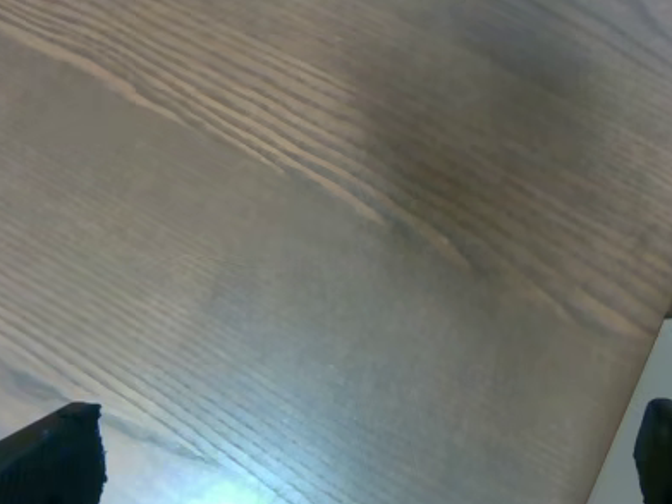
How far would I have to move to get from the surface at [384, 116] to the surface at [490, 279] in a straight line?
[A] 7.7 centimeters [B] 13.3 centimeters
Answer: B
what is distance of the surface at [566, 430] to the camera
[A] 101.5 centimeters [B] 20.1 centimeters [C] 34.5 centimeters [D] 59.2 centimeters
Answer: C
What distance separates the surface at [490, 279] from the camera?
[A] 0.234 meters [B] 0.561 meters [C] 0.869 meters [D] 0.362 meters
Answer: D
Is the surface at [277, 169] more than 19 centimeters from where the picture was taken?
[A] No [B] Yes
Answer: B
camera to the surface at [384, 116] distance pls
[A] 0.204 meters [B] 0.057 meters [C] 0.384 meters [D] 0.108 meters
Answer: C
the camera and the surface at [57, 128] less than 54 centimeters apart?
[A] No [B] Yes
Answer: B
